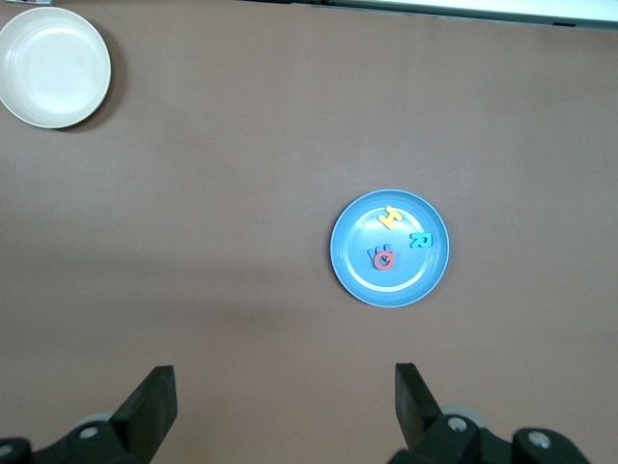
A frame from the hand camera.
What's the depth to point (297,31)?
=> It's about 637 mm away.
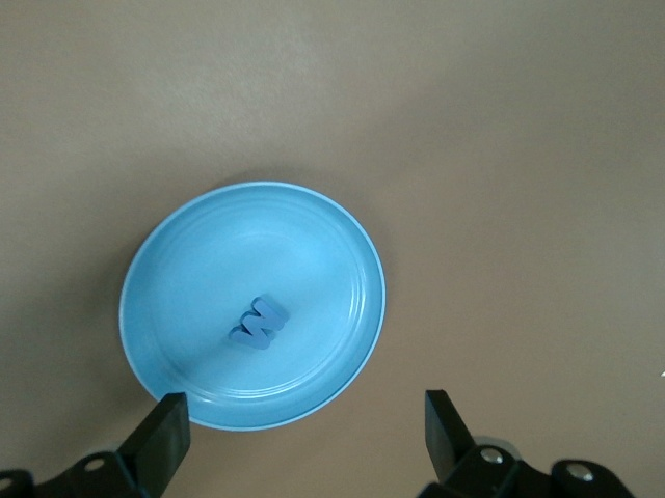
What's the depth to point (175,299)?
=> It's about 298 mm away.
